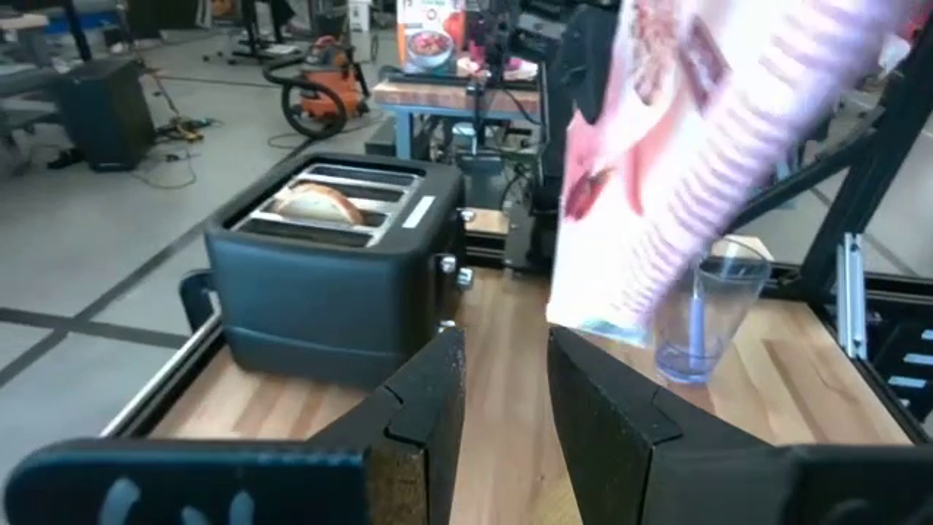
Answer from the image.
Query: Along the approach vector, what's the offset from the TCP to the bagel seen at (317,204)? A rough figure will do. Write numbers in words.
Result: Thirty-eight centimetres
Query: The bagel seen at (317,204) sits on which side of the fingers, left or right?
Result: Left
